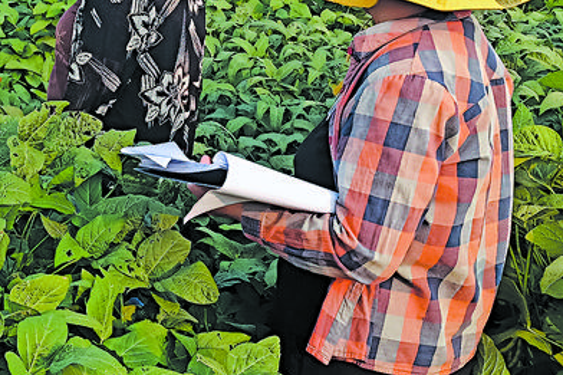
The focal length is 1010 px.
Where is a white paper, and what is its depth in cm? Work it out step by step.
Position in the image: (236, 181)
Opposite edges: (122, 153), (335, 204)
Span in pixels = √((335 − 122)² + (204 − 153)²) = 219 px
True span ≈ 31.2 cm
Distance from the camera = focal length × true span / span in pixels = 1010 × 31.2 / 219 = 143.9 cm
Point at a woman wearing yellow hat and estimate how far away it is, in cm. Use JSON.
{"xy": [397, 158], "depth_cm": 145.9}
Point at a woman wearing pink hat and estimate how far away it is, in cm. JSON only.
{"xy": [132, 6], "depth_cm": 251.7}
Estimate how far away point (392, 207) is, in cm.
146.7
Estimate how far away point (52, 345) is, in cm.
106.8
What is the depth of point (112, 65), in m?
2.531
